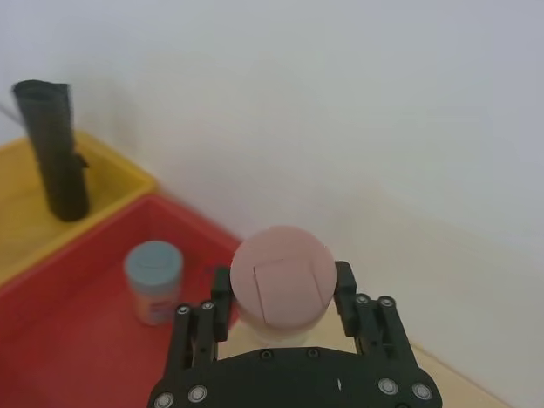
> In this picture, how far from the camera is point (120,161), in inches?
16.3 in
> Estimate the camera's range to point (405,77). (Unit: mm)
200 mm
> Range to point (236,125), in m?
0.300 m
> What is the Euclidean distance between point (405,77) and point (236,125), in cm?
14.8 cm
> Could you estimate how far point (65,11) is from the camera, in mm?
352 mm
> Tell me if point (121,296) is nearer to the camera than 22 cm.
no
